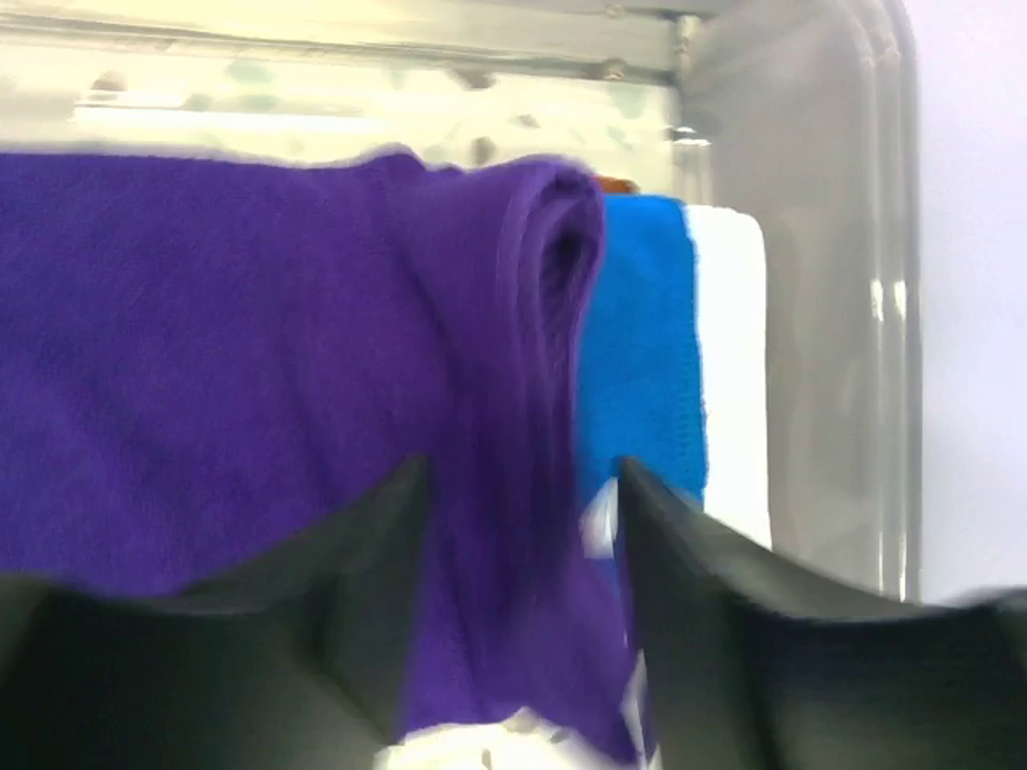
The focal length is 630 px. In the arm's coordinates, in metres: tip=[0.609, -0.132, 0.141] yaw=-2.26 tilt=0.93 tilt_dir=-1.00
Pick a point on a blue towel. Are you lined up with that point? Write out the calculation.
Blue towel: at (639, 376)
Going straight down, the gripper lands at: (466, 454)
Error right in the image ≈ 0.064 m
Error up in the image ≈ 0.024 m
Image right, in the arm's axes = (cos(yaw), sin(yaw)) = (cos(-2.26), sin(-2.26)) = (-0.636, -0.772)
Image up, in the arm's axes = (-sin(yaw), cos(yaw)) = (0.772, -0.636)
Move = error right × image right + error up × image up = 0.064 × (-0.636, -0.772) + 0.024 × (0.772, -0.636) = (-0.022, -0.065) m
Target = tip + move = (0.609, -0.132) + (-0.022, -0.065) = (0.587, -0.197) m
Length of the move = √((-0.022)² + (-0.065)²) = 0.069 m
Lined up (within 0.02 m)? 0.069 ≥ 0.02, so no
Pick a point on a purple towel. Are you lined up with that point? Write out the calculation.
Purple towel: at (233, 340)
Going straight down, the gripper lands at: (466, 454)
Error right in the image ≈ -0.064 m
Error up in the image ≈ 0.032 m
Image right, in the arm's axes = (cos(yaw), sin(yaw)) = (cos(-2.26), sin(-2.26)) = (-0.636, -0.772)
Image up, in the arm's axes = (-sin(yaw), cos(yaw)) = (0.772, -0.636)
Move = error right × image right + error up × image up = -0.064 × (-0.636, -0.772) + 0.032 × (0.772, -0.636) = (0.065, 0.029) m
Target = tip + move = (0.609, -0.132) + (0.065, 0.029) = (0.674, -0.103) m
Length of the move = √(0.065² + 0.029²) = 0.071 m
Lined up (within 0.02 m)? 0.071 ≥ 0.02, so no
